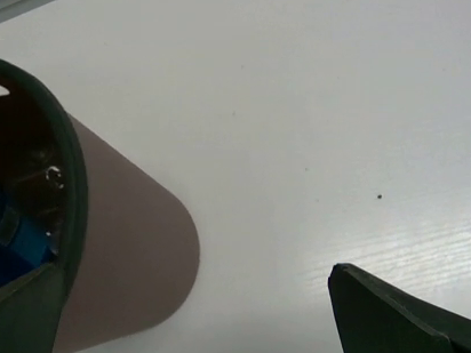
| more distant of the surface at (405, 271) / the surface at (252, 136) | surface at (252, 136) |
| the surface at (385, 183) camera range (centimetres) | 42.7 |
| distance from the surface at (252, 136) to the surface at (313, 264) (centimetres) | 14.4 |
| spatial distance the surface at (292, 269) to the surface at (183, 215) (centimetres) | 12.0 |
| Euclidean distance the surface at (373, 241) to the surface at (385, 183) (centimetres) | 5.6 |
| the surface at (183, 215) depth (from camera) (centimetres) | 45.0 |
